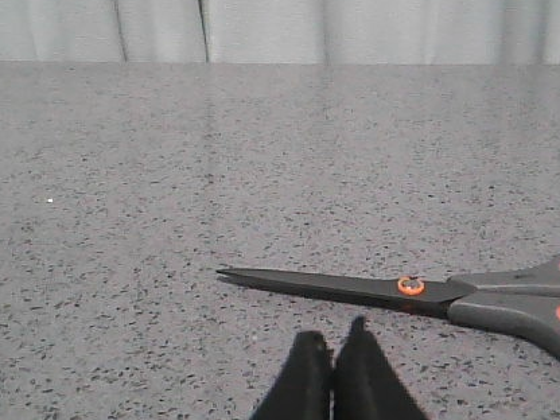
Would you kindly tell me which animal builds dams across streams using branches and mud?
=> The beaver
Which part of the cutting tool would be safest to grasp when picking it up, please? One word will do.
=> Handle
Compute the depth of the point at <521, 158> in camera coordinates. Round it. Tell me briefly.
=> Approximately 15 in.
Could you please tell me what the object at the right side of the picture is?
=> A pair of scissors
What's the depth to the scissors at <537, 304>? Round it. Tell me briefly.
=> I'd estimate 10 in.
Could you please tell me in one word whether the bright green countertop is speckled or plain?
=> Gray
